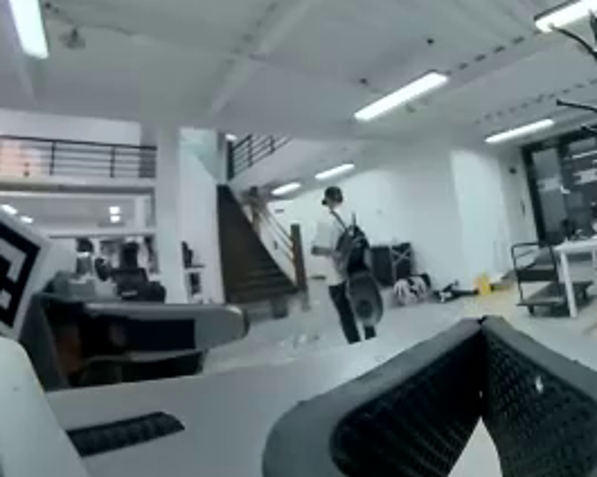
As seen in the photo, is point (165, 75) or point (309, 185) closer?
point (165, 75)

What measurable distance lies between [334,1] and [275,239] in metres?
5.096

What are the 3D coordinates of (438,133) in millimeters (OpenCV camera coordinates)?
(2019, -1568, 4711)

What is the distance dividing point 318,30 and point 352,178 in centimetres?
362.7

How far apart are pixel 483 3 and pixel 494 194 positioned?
3394 millimetres

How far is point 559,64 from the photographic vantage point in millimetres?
2783

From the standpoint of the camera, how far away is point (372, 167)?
5.735 meters

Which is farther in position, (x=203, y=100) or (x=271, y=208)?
(x=271, y=208)

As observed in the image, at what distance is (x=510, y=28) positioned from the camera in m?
2.234

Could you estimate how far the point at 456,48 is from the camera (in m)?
2.710

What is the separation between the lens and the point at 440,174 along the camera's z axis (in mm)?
4777

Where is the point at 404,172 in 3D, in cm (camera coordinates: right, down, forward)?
(163.0, -104.0, 527.0)

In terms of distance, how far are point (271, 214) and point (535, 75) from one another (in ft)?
17.314

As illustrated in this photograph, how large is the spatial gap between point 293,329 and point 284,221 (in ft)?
8.207

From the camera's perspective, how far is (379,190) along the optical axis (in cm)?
569.0

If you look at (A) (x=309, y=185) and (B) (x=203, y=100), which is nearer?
(B) (x=203, y=100)

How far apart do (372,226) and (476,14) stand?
13.545 feet

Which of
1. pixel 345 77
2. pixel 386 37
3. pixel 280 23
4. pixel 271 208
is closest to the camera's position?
pixel 280 23

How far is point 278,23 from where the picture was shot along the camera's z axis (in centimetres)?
234.1

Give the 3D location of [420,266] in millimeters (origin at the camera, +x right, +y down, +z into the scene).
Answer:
(1872, 506, 5342)

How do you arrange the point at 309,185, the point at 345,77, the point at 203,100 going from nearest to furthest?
the point at 345,77 → the point at 203,100 → the point at 309,185

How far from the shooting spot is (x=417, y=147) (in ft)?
16.437

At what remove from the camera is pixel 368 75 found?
3.447m
